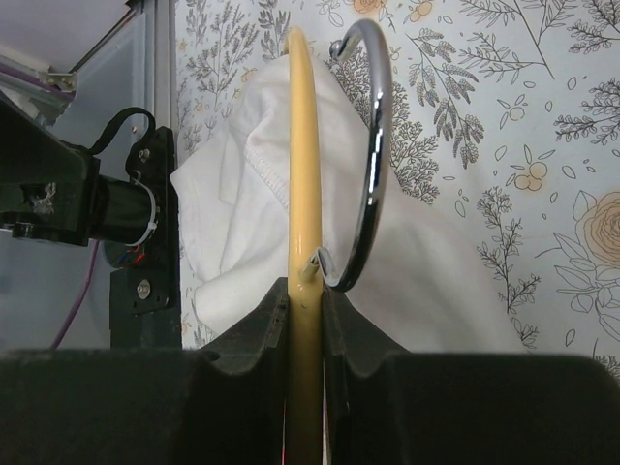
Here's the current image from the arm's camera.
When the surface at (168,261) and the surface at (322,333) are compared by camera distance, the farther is the surface at (168,261).
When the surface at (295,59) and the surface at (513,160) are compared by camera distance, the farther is the surface at (513,160).
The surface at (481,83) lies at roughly 0.23 metres from the camera.
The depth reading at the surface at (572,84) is 0.20 metres.
